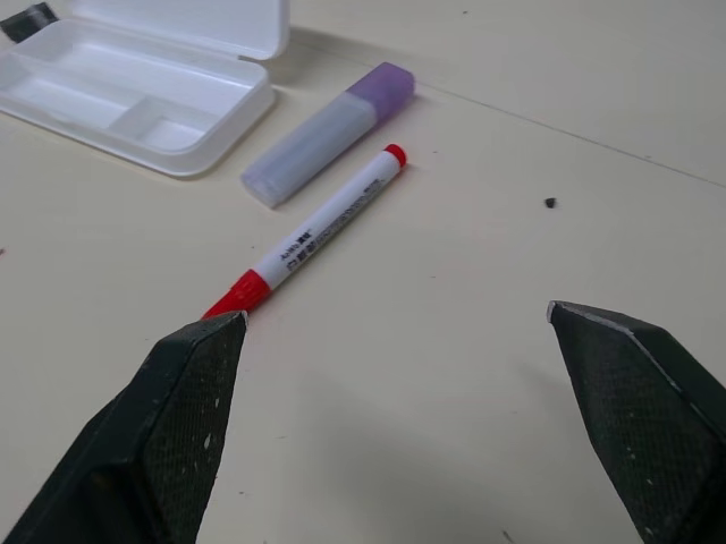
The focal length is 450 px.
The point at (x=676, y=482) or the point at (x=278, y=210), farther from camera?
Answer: point at (x=278, y=210)
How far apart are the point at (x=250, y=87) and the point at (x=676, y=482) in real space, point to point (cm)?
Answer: 29.1
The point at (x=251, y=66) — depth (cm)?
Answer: 27.7
